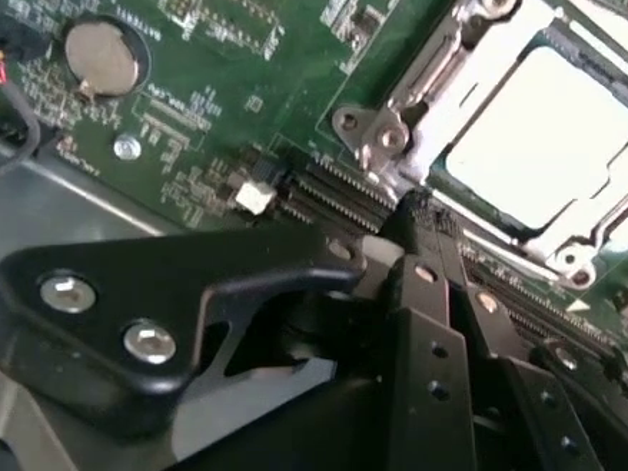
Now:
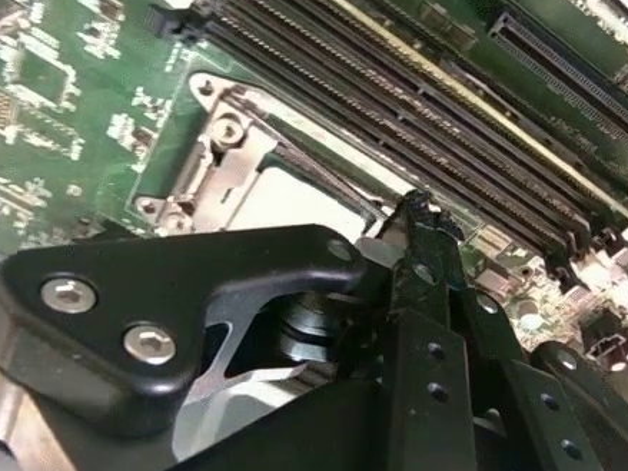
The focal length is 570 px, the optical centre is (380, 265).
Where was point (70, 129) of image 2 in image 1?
[271, 14]
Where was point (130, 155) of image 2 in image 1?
[342, 49]
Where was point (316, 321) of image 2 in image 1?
moved
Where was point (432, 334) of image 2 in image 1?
on the gripper
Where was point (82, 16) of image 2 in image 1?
out of view
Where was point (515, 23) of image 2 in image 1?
out of view
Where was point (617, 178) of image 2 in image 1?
out of view
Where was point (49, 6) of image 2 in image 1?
out of view
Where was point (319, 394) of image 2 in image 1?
on the gripper
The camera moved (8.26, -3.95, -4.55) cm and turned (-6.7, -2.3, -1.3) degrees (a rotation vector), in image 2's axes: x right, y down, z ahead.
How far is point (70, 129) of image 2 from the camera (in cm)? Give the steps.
In image 1: (271, 14)
Lens distortion: small
Without the rotation = (271, 14) rotated by (6.7, 2.3, 1.3) degrees = (295, -71)
Disparity in x = 295 - 70 = 225 px
Pixels from centre = 295 - 380 = -85 px
Depth = (focal length * move right - pixels from centre * move ahead) / disparity = (570 * 8.26 - (-85) * (-4.55)) / 225 = (4708.2 - 386.75) / 225 = 4321.45 / 225 = 19.2 cm
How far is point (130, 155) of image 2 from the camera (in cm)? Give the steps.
In image 1: (342, 49)
Lens distortion: small
Without the rotation = (342, 49) rotated by (6.7, 2.3, 1.3) degrees = (369, -31)
Disparity in x = 369 - 130 = 239 px
Pixels from centre = 369 - 380 = -11 px
Depth = (focal length * move right - pixels from centre * move ahead) / disparity = (570 * 8.26 - (-11) * (-4.55)) / 239 = (4708.2 - 50.05) / 239 = 4658.15 / 239 = 19.5 cm
